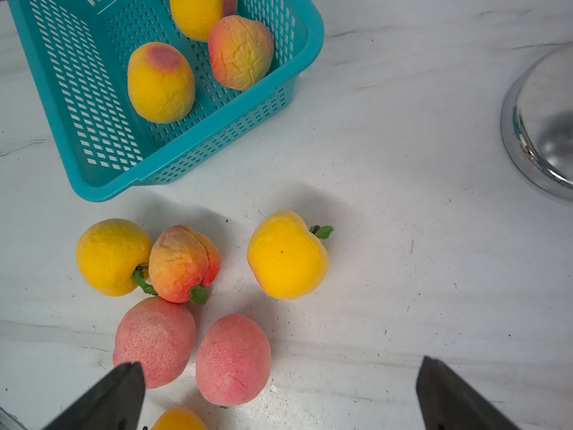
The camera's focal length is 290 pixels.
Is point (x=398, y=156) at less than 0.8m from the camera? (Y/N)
Y
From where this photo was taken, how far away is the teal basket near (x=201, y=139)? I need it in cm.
24.6cm
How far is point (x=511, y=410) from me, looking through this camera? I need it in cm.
26.8cm
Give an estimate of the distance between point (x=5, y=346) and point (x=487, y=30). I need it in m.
0.682m
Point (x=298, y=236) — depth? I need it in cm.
25.7cm
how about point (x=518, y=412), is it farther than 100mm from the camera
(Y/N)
Y
